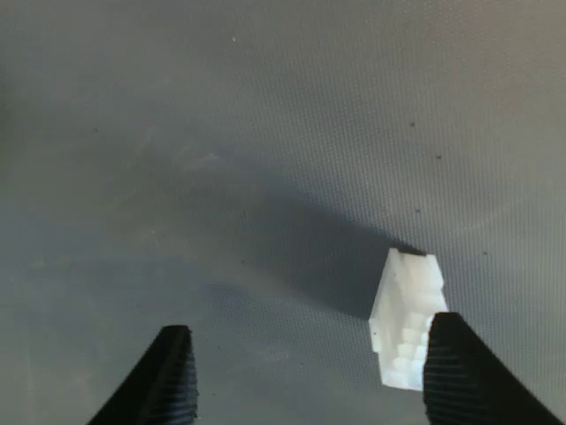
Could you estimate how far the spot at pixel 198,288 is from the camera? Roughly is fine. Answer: 15 cm
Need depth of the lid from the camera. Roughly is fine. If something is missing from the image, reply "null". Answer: null
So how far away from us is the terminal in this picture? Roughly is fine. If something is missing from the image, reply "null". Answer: 12 cm
